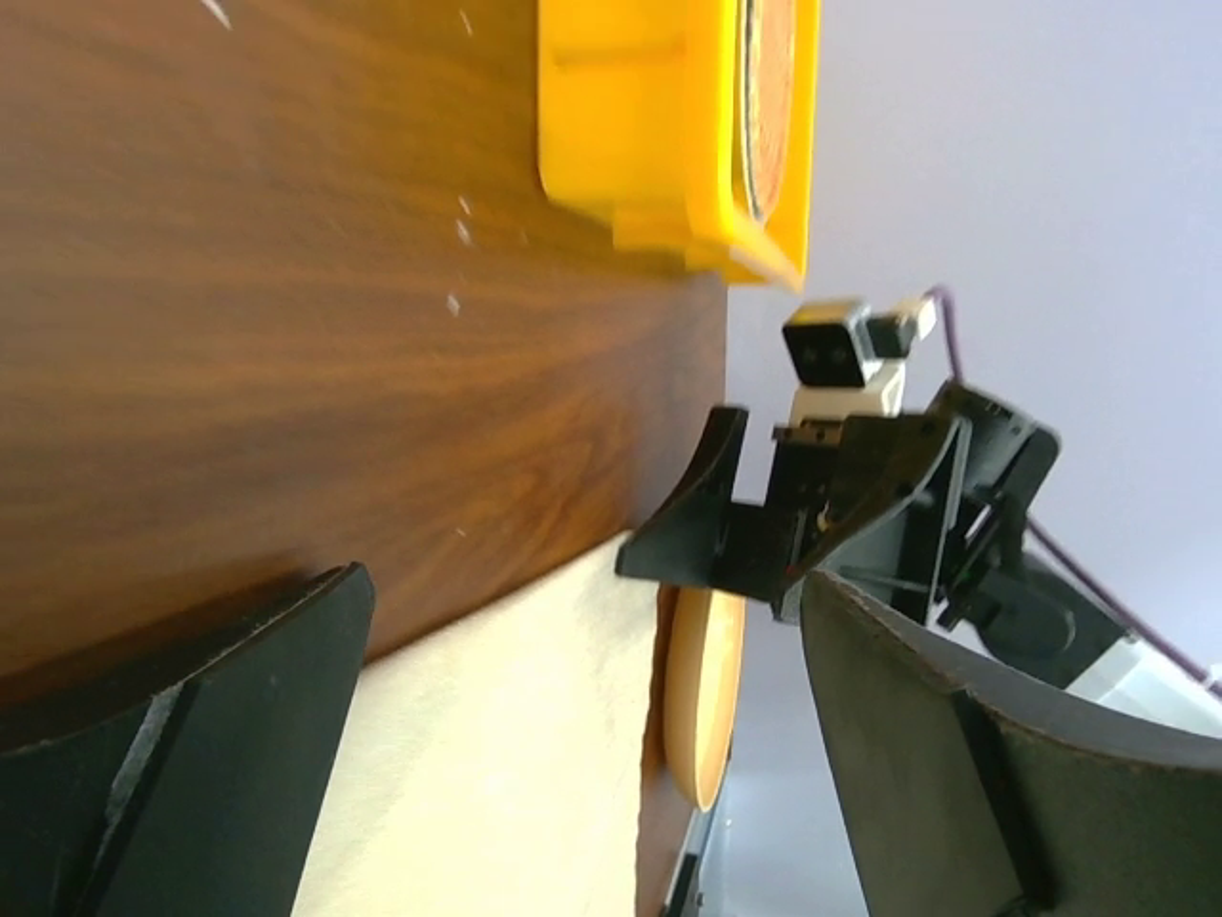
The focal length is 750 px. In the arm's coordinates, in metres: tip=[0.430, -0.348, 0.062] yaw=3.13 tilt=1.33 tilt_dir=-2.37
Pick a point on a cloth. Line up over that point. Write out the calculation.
Cloth: at (485, 788)
Where the gripper would land: (369, 568)
Gap right in the image: about 0.055 m
Gap up in the image: about -0.079 m
Image right, in the arm's axes = (cos(yaw), sin(yaw)) = (cos(3.13), sin(3.13)) = (-1.000, 0.012)
Image up, in the arm's axes = (-sin(yaw), cos(yaw)) = (-0.012, -1.000)
Move = gap right * image right + gap up * image up = 0.055 * (-1.000, 0.012) + (-0.079) * (-0.012, -1.000) = (-0.054, 0.080) m
New position = tip + move = (0.430, -0.348) + (-0.054, 0.080) = (0.376, -0.268) m
Distance to move = sqrt((-0.054)^2 + 0.080^2) = 0.097 m
Lined up before the move (within 0.02 m)? 0.097 >= 0.02, so no
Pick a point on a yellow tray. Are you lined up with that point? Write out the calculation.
Yellow tray: at (638, 138)
Where the gripper would land: (369, 568)
Gap right in the image: about 0.075 m
Gap up in the image: about 0.112 m
Image right, in the arm's axes = (cos(yaw), sin(yaw)) = (cos(3.13), sin(3.13)) = (-1.000, 0.012)
Image up, in the arm's axes = (-sin(yaw), cos(yaw)) = (-0.012, -1.000)
Move = gap right * image right + gap up * image up = 0.075 * (-1.000, 0.012) + 0.112 * (-0.012, -1.000) = (-0.076, -0.111) m
New position = tip + move = (0.430, -0.348) + (-0.076, -0.111) = (0.354, -0.459) m
Distance to move = sqrt((-0.076)^2 + (-0.111)^2) = 0.135 m
Lined up (within 0.02 m)? 0.135 >= 0.02, so no
